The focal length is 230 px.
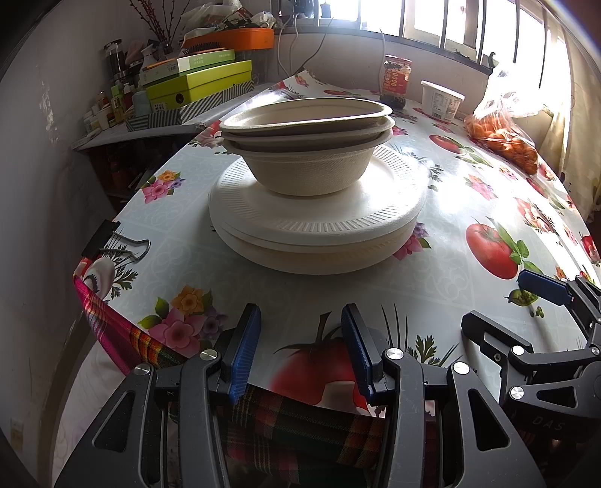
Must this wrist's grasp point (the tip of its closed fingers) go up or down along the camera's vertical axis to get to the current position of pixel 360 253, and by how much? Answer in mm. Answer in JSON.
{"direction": "up", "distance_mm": 34}

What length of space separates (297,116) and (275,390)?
0.223 meters

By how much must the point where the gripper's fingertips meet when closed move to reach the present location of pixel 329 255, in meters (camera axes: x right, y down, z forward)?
(0.017, -0.033, -0.001)

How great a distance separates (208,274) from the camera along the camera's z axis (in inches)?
5.84

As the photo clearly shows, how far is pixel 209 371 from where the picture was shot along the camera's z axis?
2.77 inches

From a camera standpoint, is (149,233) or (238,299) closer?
(238,299)

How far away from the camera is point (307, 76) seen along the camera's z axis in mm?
537

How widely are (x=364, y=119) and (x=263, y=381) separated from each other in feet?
0.488

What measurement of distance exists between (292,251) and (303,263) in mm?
11

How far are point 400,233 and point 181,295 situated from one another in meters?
0.147

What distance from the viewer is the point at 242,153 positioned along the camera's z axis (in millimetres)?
130

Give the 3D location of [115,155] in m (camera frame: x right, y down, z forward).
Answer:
(-0.724, -0.381, 0.636)

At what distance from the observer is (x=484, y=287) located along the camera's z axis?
5.34 inches

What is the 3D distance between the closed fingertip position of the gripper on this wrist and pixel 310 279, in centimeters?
2.4

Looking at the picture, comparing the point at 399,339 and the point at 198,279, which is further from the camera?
the point at 198,279

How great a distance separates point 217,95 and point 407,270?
1.821 ft

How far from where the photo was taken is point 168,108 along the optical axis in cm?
39.8

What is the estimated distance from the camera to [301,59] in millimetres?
580

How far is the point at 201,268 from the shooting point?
0.152 meters

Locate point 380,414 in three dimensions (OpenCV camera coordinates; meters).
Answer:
(0.040, 0.080, 0.088)

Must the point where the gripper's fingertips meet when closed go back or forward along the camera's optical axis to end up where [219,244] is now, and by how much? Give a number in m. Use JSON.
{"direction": "forward", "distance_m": 0.036}

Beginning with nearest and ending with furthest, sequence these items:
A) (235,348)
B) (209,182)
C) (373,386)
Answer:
(373,386) < (235,348) < (209,182)

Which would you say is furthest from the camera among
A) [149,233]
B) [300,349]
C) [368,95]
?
[368,95]

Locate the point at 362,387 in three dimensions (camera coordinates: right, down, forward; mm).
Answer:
(23, 49, 71)

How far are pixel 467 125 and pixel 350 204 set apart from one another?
51.8 centimetres

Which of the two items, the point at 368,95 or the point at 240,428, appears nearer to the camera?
the point at 240,428

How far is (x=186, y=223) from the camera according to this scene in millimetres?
181
